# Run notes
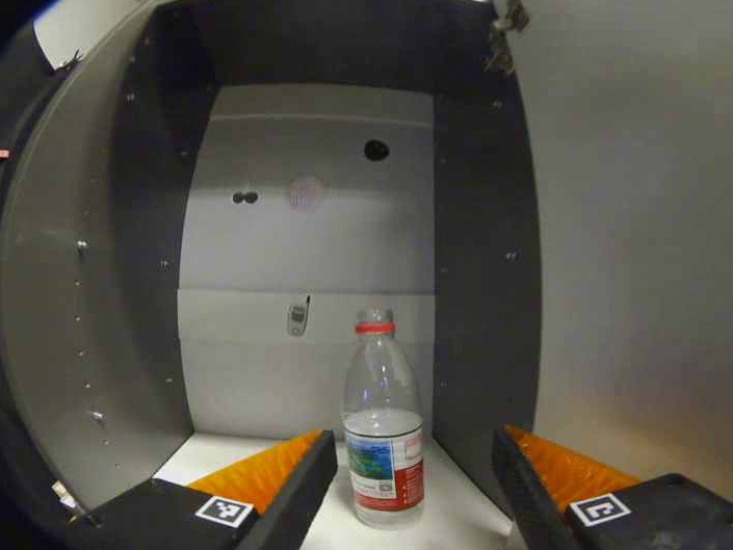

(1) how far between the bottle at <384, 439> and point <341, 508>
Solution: 14.6 centimeters.
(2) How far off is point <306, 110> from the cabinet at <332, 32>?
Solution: 17.5 centimeters.
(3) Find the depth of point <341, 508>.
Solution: 25.9 centimeters.
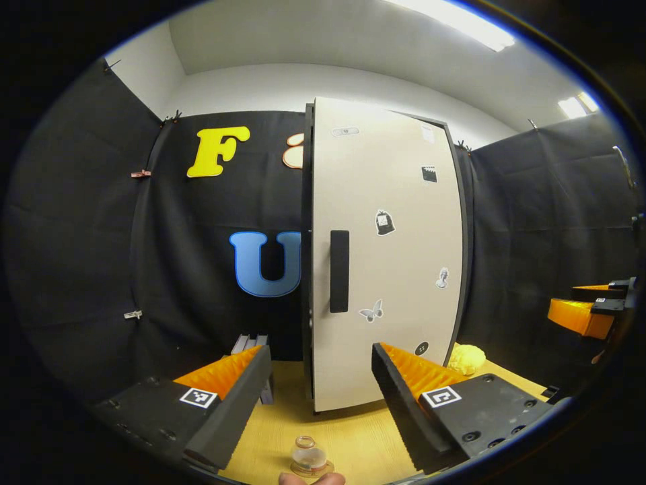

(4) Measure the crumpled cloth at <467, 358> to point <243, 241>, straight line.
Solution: 107.3 centimeters.
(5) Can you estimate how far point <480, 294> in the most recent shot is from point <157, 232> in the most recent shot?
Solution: 177.3 centimeters.
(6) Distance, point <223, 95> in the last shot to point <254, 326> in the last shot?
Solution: 140.3 centimeters.
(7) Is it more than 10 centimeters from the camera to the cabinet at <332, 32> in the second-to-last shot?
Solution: Yes.
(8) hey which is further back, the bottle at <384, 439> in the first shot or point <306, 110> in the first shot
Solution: Point <306, 110> in the first shot.
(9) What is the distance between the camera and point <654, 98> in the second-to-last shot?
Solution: 8.4 centimeters.
